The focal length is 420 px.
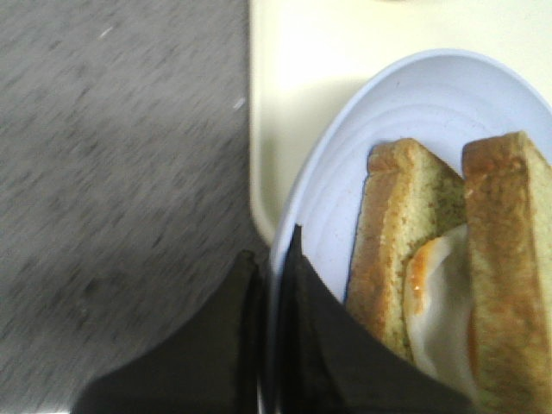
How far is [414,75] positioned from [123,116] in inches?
5.45

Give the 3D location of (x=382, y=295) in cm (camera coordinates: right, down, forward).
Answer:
(4.0, 4.0, 15.9)

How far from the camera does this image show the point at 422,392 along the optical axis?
0.061m

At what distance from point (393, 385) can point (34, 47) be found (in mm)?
220

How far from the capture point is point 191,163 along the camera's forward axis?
0.710 feet

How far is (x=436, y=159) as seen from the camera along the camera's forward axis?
188mm

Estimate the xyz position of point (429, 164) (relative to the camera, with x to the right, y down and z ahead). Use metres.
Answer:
(0.067, -0.010, 0.185)

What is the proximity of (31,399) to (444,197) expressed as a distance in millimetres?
192

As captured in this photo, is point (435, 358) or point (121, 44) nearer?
point (435, 358)

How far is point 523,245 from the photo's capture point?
142mm

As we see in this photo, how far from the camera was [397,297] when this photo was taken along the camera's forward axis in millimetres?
159

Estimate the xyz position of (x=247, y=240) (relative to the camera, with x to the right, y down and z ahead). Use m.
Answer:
(-0.015, 0.027, 0.215)

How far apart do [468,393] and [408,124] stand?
0.369ft

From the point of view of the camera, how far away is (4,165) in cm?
19.1

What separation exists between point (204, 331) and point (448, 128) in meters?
0.170

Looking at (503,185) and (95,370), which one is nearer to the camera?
(503,185)

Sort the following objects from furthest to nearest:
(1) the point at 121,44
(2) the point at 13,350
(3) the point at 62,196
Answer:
(1) the point at 121,44 → (3) the point at 62,196 → (2) the point at 13,350

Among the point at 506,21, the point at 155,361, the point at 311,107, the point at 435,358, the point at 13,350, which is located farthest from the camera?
the point at 506,21

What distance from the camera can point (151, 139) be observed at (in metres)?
0.214

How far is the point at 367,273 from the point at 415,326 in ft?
0.085

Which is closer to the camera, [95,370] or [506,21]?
[95,370]

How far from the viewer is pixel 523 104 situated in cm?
20.4

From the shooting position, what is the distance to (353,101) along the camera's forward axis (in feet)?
0.495
